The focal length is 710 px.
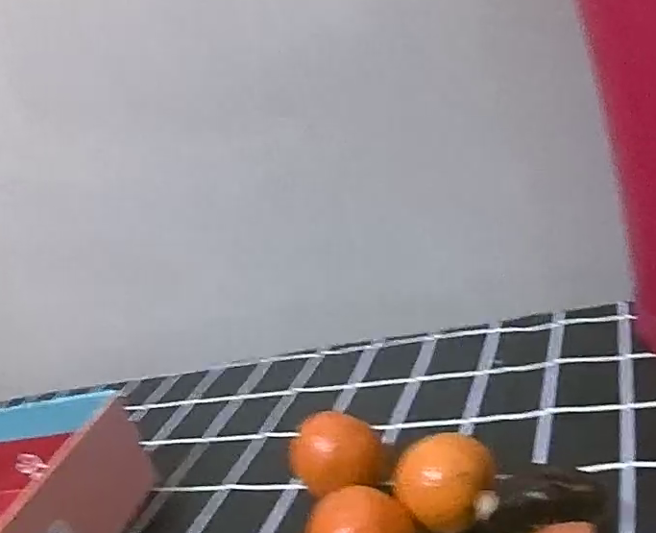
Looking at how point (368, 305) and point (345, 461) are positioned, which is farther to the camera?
point (368, 305)

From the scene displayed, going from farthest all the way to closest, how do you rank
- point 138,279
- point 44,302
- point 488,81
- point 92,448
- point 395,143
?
1. point 44,302
2. point 138,279
3. point 395,143
4. point 488,81
5. point 92,448

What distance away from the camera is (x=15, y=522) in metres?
0.266

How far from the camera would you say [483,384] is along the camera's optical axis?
369 mm

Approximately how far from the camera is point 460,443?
0.858ft

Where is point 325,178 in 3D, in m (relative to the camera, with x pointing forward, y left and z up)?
(0.481, 0.002, 0.060)

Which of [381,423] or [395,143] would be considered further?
[395,143]

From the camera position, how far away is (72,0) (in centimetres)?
49.3

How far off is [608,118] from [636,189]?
0.123 feet

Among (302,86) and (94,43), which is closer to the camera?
(302,86)

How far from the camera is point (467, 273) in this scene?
1.536 ft

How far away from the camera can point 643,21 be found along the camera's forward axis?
27.5 centimetres

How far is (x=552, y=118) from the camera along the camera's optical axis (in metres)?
0.416

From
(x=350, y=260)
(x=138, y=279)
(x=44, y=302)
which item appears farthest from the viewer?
(x=44, y=302)

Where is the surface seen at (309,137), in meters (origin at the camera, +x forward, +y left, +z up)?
(0.475, 0.012, 0.087)

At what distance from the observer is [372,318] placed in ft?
1.652

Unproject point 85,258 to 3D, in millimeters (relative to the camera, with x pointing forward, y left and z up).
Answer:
(575, 203, 11)

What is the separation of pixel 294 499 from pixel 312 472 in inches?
1.54

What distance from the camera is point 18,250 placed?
59.7 centimetres

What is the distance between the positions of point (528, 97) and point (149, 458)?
1.004ft

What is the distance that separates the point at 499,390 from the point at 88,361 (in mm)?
400

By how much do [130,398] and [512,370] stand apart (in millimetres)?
281

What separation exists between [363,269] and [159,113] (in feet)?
0.612
